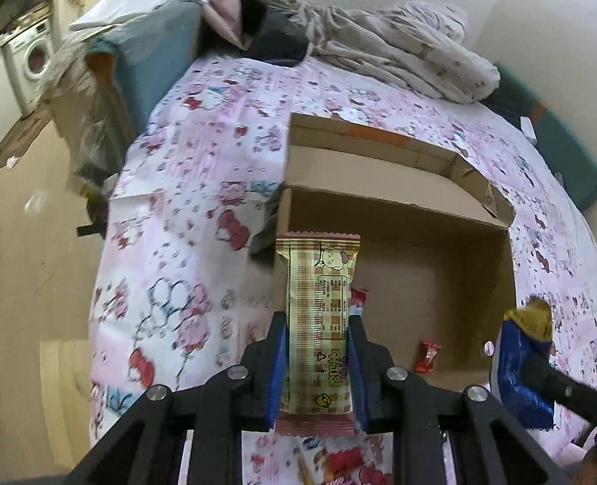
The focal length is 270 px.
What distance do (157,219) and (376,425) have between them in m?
0.37

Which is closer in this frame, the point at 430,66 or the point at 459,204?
the point at 459,204

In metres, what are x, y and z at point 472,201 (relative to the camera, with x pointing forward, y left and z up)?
(0.313, -0.237, 0.059)

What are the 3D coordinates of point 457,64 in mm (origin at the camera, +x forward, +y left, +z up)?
(668, -537, 635)

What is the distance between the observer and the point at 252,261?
33.6cm

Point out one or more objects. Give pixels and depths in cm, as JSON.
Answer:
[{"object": "red-topped bar", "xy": [357, 300], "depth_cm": 30.0}, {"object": "pink cartoon-print sheet", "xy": [173, 245], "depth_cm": 32.9}, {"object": "open cardboard box", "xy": [401, 179], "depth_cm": 30.9}, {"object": "yellow plaid snack bar", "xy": [319, 315], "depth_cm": 10.9}, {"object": "small red candy", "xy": [428, 355], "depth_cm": 28.9}]

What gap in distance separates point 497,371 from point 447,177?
36.3cm

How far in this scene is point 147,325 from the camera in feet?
0.88

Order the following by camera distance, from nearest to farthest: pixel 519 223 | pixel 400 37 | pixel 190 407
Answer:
pixel 190 407 → pixel 519 223 → pixel 400 37

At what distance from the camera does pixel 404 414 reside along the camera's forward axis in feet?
0.19

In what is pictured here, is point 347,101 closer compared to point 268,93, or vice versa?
point 268,93

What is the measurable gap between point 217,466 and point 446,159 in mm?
481

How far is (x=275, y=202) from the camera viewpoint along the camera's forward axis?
33.9 cm

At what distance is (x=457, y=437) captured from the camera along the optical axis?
52 millimetres

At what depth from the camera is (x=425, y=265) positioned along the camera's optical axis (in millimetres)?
340

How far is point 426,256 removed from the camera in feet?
1.13

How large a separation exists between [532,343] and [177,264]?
0.36 m

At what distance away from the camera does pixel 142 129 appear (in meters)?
0.40
